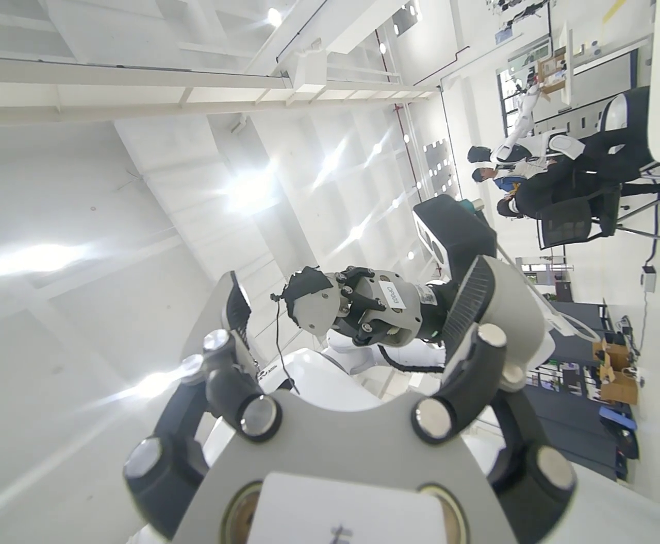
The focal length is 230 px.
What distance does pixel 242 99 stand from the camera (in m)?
4.410

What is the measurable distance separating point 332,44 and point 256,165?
2.797 m

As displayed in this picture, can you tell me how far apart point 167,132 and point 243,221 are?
198.6 centimetres

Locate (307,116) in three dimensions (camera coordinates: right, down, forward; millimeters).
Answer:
(-1033, -3384, 5603)

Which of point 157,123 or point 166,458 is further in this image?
point 157,123

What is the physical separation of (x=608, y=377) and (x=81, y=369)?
24.018 feet

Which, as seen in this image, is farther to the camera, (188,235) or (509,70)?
(509,70)

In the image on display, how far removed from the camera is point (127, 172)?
12.997 ft

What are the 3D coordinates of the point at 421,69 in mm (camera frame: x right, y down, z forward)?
(1974, -5080, 6321)

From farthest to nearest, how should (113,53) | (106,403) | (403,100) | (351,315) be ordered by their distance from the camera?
1. (403,100)
2. (106,403)
3. (113,53)
4. (351,315)

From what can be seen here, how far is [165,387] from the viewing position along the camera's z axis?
3.985 metres

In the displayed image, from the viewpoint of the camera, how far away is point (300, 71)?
4.443 meters

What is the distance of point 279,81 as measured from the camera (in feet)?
14.497

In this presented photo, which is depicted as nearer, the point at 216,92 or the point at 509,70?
the point at 216,92

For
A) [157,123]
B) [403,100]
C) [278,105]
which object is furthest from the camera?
[403,100]

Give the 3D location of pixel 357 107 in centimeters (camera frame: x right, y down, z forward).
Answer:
(22.4, -419.9, 656.2)

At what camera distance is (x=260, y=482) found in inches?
1.91

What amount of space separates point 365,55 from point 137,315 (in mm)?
7833

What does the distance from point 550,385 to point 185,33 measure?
25.812 feet

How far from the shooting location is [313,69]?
449.8 cm

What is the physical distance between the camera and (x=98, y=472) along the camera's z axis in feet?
10.986

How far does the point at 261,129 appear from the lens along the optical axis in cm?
493.9

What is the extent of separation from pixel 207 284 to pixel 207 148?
279.5 centimetres
